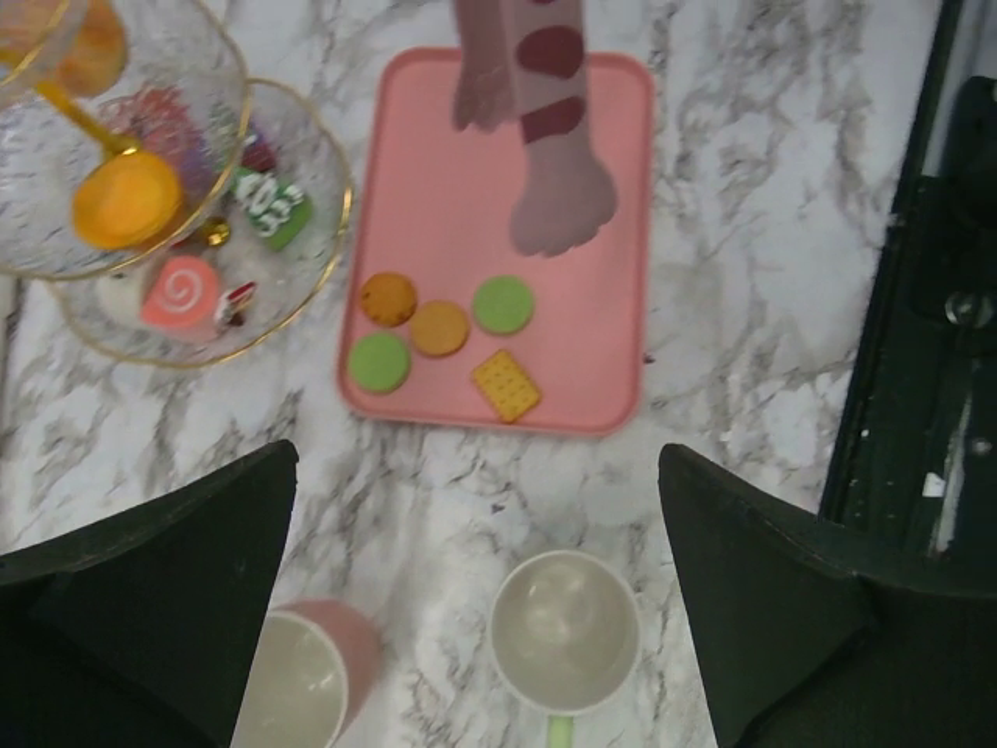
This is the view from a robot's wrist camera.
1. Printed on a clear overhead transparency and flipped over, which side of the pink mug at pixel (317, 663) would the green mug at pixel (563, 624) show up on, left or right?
left
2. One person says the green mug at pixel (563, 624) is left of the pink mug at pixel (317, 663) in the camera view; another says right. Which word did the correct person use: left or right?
right
